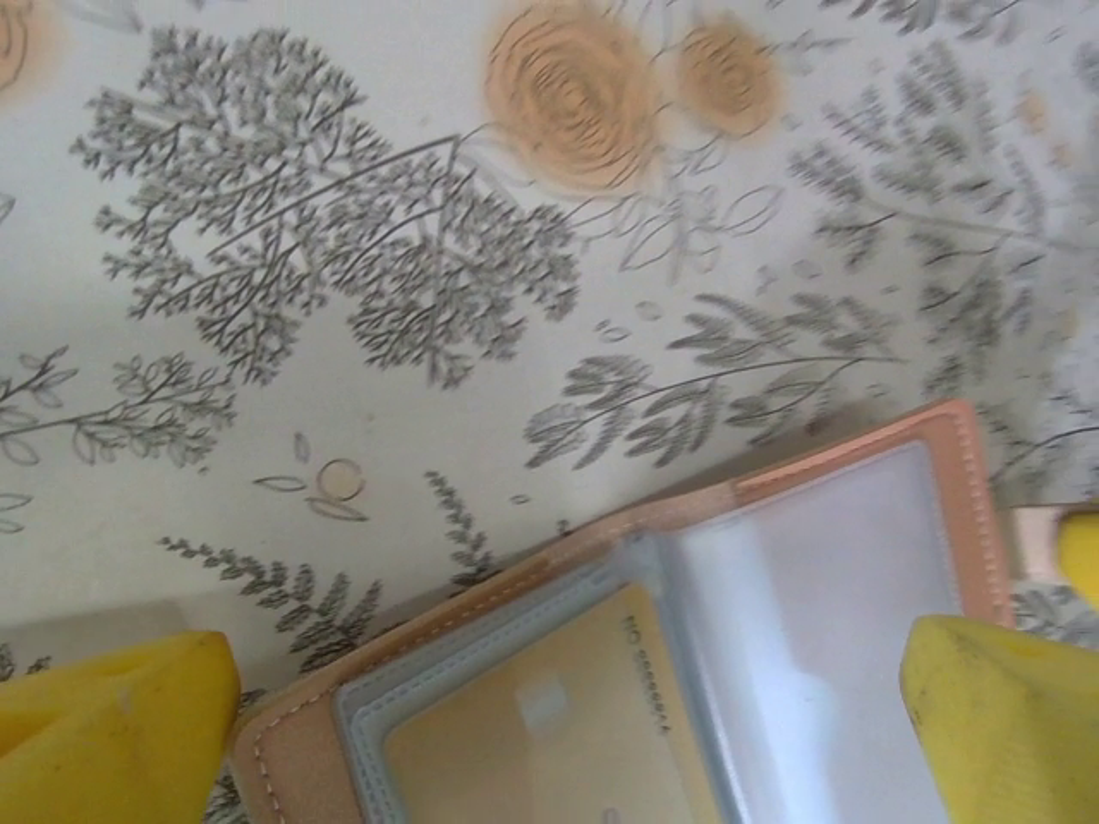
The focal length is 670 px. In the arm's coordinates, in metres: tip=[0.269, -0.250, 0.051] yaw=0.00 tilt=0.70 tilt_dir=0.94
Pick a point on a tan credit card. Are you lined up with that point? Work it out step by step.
Tan credit card: pixel (574, 730)
Where the gripper would land if lowered vertically: (515, 630)
Gap right in the image ≈ 0.010 m
Gap up in the image ≈ -0.017 m
Image right, in the arm's axes = (cos(yaw), sin(yaw)) = (cos(0.00), sin(0.00)) = (1.000, 0.000)
Image up, in the arm's axes = (-sin(yaw), cos(yaw)) = (0.000, 1.000)
Move = gap right * image right + gap up * image up = 0.010 * (1.000, 0.000) + (-0.017) * (0.000, 1.000) = (0.010, -0.017) m
New position = tip + move = (0.269, -0.250) + (0.010, -0.017) = (0.279, -0.267) m
Length of the move = sqrt(0.010^2 + (-0.017)^2) = 0.01972 m
Lined up (within 0.02 m)? 0.01972 < 0.02, so yes
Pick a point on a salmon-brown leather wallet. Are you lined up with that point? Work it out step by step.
Salmon-brown leather wallet: pixel (287, 759)
Where the gripper would land if lowered vertically: (515, 630)
Gap right in the image ≈ -0.035 m
Gap up in the image ≈ -0.016 m
Image right, in the arm's axes = (cos(yaw), sin(yaw)) = (cos(0.00), sin(0.00)) = (1.000, 0.000)
Image up, in the arm's axes = (-sin(yaw), cos(yaw)) = (0.000, 1.000)
Move = gap right * image right + gap up * image up = -0.035 * (1.000, 0.000) + (-0.016) * (0.000, 1.000) = (-0.035, -0.016) m
New position = tip + move = (0.269, -0.250) + (-0.035, -0.016) = (0.234, -0.266) m
Length of the move = sqrt((-0.035)^2 + (-0.016)^2) = 0.038 m
Lined up (within 0.02 m)? 0.038 >= 0.02, so no
